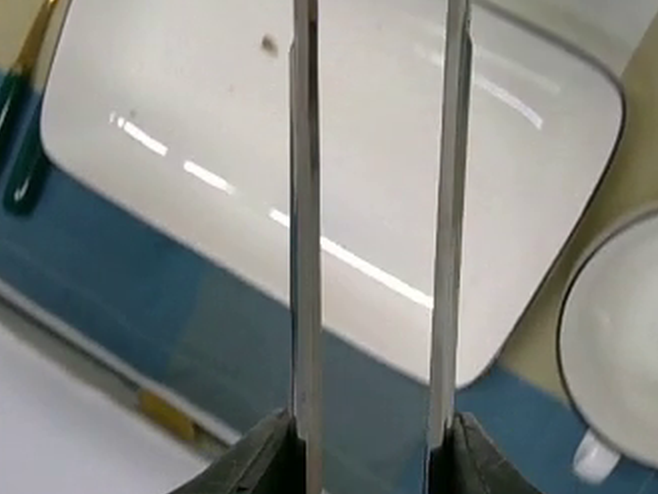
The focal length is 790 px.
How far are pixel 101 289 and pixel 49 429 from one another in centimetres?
9.5

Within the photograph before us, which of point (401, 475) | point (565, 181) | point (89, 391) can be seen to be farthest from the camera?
point (89, 391)

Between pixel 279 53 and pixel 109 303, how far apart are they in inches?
6.47

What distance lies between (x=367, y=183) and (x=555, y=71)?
0.096 m

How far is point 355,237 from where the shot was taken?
36.5cm

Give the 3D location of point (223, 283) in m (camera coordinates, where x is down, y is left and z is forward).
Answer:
(0.019, 0.053, 0.405)

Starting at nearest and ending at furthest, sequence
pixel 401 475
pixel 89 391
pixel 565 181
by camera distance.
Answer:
pixel 565 181, pixel 401 475, pixel 89 391

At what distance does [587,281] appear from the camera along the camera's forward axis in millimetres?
298

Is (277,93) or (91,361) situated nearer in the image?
(277,93)

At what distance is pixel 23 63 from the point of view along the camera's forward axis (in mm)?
430

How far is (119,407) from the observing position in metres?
0.439

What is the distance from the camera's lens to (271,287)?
0.380m

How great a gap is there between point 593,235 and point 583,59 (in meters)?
0.073

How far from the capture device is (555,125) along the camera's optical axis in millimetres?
318

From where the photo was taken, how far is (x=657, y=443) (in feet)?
0.986

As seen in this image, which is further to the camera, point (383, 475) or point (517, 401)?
point (383, 475)

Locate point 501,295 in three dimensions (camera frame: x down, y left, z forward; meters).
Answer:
(0.021, -0.074, 0.332)

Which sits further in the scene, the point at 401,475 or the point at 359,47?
the point at 401,475

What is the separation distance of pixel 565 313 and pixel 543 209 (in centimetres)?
4.9

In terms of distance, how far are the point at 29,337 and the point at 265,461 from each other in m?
0.378

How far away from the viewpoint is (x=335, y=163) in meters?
0.366

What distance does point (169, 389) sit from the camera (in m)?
0.427

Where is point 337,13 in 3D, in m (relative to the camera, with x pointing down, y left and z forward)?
(-0.102, -0.004, 0.357)
